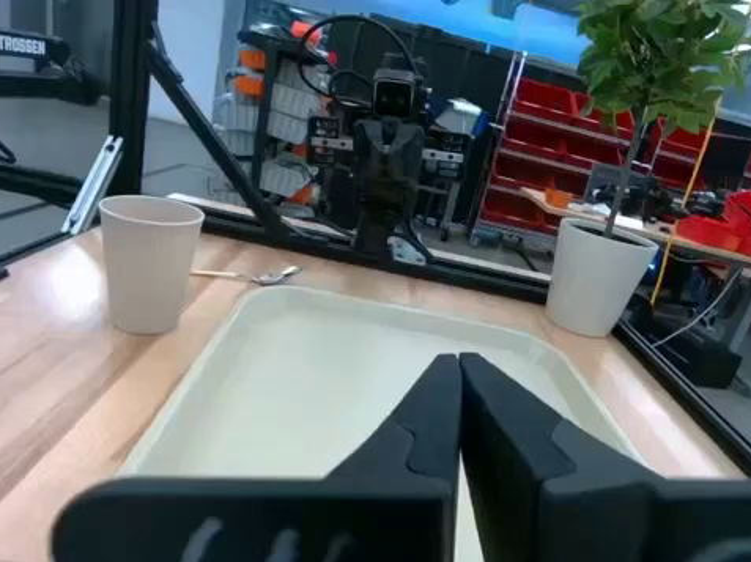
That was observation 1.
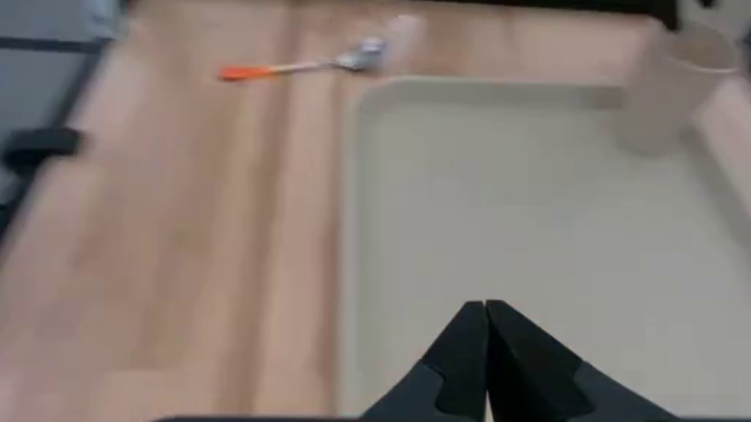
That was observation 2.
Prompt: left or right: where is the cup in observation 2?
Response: right

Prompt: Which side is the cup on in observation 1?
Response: left

